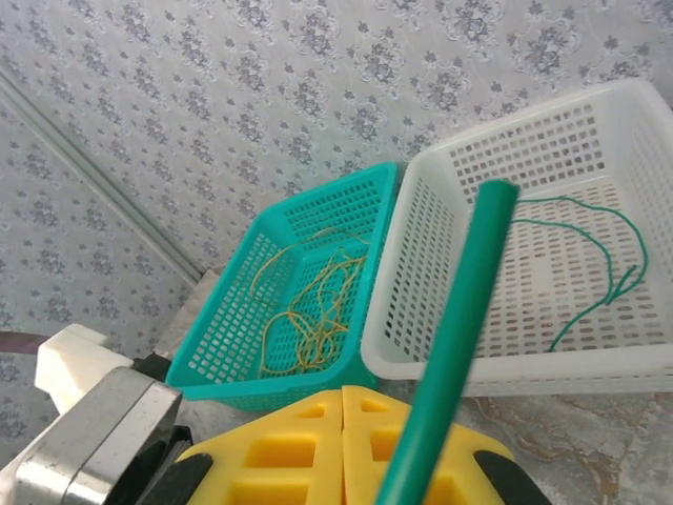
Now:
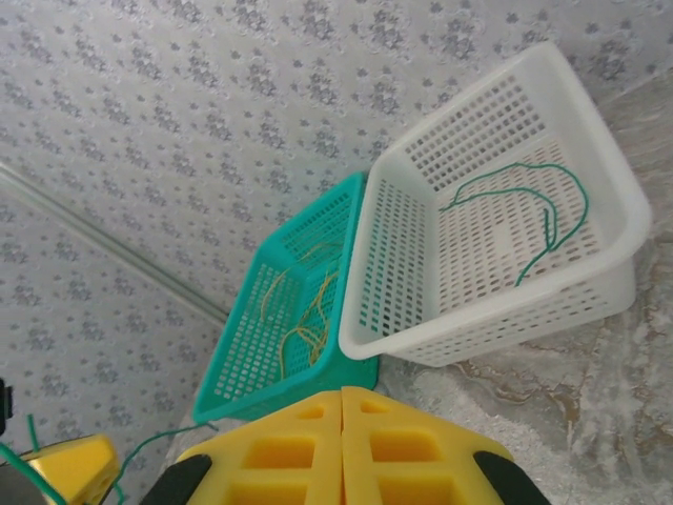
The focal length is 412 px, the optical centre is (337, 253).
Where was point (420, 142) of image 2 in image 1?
[468, 148]
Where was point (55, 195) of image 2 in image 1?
[36, 99]
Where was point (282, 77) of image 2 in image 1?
[341, 37]
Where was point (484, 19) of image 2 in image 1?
[581, 36]
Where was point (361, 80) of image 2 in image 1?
[426, 65]
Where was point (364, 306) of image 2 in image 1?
[390, 315]
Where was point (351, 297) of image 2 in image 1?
[379, 302]
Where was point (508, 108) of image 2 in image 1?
[573, 138]
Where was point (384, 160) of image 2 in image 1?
[425, 157]
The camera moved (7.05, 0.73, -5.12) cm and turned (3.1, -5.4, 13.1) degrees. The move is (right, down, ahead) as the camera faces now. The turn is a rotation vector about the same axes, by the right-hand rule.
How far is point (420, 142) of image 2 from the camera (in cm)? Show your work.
Same point in image 1: (468, 148)
Lens distortion: small
Corrected for the turn = (468, 148) rotated by (-3.1, 5.4, -13.1) degrees = (484, 137)
Parallax in x = 484 - 420 = 64 px
Pixels from centre = 484 - 337 = 147 px
Depth = (focal length * move right - pixels from centre * move ahead) / parallax = (412 * 7.05 - 147 * (-5.12)) / 64 = (2904.6 - (-752.64)) / 64 = 3657.24 / 64 = 57.1 cm
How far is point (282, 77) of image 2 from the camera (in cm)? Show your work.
Same point in image 1: (341, 37)
Lens distortion: small
Corrected for the turn = (341, 37) rotated by (-3.1, 5.4, -13.1) degrees = (334, 65)
Parallax in x = 334 - 282 = 52 px
Pixels from centre = 334 - 337 = -3 px
Depth = (focal length * move right - pixels from centre * move ahead) / parallax = (412 * 7.05 - (-3) * (-5.12)) / 52 = (2904.6 - 15.36) / 52 = 2889.24 / 52 = 55.6 cm
